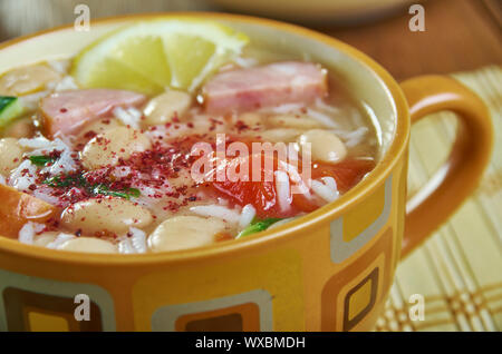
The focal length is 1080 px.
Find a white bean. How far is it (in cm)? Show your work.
Position in the image: (105, 216)
Opposite edges: (61, 216), (151, 215)
Size in pixels = √((151 - 61)² + (216 - 215)²) = 90 px
True size ≈ 1.9 cm
Depth = focal length · true size / size in pixels = 1080 · 1.9 / 90 = 22.8 cm
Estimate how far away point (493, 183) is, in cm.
32.1
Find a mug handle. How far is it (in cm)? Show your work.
Position in the image: (459, 158)
Opposite edges: (405, 256), (456, 82)
Size in pixels = √((456 - 405)² + (256 - 82)²) = 181 px
True size ≈ 4.5 cm
Depth = focal length · true size / size in pixels = 1080 · 4.5 / 181 = 26.9 cm
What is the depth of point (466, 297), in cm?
27.9
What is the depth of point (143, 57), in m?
0.298
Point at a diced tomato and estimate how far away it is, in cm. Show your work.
Position in the image: (299, 200)
Opposite edges: (216, 193), (374, 166)
Size in pixels = √((374 - 216)² + (193 - 166)²) = 160 px
True size ≈ 3.6 cm
Depth = focal length · true size / size in pixels = 1080 · 3.6 / 160 = 24.3 cm
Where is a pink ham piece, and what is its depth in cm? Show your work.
Position in the image: (264, 87)
Opposite edges: (203, 95), (326, 78)
Size in pixels = √((326 - 203)² + (95 - 78)²) = 124 px
True size ≈ 3.3 cm
Depth = focal length · true size / size in pixels = 1080 · 3.3 / 124 = 28.7 cm
